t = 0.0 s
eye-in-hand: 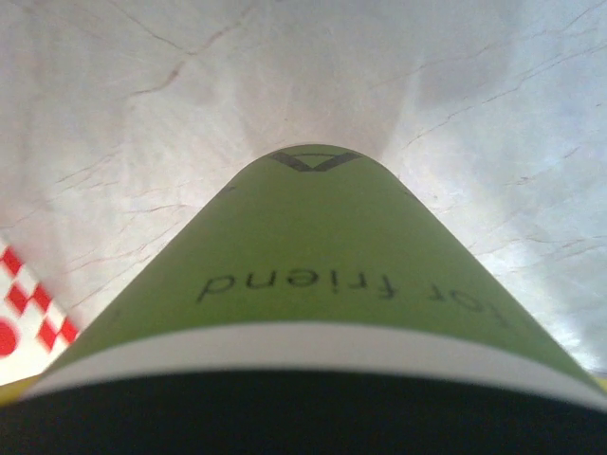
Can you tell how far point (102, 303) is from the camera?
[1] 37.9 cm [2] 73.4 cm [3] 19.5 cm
3
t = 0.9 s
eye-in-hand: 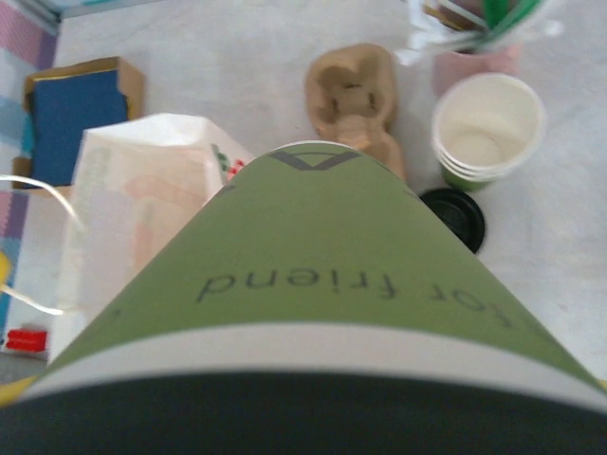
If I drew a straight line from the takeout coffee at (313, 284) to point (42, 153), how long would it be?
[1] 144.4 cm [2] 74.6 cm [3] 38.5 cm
2
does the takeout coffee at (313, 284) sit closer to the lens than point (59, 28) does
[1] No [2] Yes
2
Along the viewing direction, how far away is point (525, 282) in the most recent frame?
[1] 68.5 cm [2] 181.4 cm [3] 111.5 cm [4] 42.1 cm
4
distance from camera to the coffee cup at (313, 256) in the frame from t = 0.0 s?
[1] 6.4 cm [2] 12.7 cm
1
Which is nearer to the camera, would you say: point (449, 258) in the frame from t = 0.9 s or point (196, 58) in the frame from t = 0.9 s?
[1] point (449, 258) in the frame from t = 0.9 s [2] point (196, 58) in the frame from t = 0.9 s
1
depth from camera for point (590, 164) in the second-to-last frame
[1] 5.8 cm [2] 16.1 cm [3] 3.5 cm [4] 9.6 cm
2
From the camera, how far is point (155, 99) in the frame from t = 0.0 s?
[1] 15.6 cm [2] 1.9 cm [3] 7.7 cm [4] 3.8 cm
1
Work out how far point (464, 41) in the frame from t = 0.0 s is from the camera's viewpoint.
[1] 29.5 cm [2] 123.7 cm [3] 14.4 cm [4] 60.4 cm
3
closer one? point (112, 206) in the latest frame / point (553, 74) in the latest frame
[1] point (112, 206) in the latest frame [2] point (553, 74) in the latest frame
1
